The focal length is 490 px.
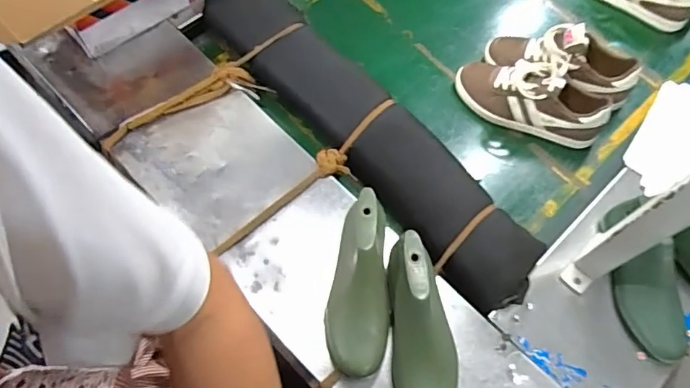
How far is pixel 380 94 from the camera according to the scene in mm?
848

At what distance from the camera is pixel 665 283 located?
0.655 metres

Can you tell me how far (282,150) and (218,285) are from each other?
524 millimetres

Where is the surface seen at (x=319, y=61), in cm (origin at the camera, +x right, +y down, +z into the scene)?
(-4.2, -23.0, 87.2)

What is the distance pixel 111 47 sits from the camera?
920 mm

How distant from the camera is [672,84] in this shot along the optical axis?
885 millimetres

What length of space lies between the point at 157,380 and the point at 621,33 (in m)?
1.126

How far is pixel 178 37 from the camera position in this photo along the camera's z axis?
94.0 cm

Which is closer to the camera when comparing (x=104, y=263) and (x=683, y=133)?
(x=104, y=263)

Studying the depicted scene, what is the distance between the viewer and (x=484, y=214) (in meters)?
0.734

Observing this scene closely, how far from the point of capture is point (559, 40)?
0.864m

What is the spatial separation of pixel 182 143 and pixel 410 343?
0.499 meters

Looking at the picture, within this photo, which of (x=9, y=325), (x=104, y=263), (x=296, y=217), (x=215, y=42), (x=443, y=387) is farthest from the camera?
(x=215, y=42)

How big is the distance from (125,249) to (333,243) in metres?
0.517

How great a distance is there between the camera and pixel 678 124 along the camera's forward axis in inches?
33.67

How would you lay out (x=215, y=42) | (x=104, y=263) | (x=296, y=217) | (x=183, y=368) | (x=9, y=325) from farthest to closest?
(x=215, y=42) > (x=296, y=217) > (x=183, y=368) > (x=104, y=263) > (x=9, y=325)

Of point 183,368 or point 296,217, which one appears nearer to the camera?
point 183,368

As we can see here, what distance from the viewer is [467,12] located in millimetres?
1033

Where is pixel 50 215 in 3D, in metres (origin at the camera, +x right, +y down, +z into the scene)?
(-0.132, 0.010, 0.225)

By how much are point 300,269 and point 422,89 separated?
1.404 feet

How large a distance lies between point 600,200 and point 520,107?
0.210 metres

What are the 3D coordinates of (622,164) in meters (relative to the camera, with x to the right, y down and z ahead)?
(0.477, -0.051, 0.816)

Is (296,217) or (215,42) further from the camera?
(215,42)
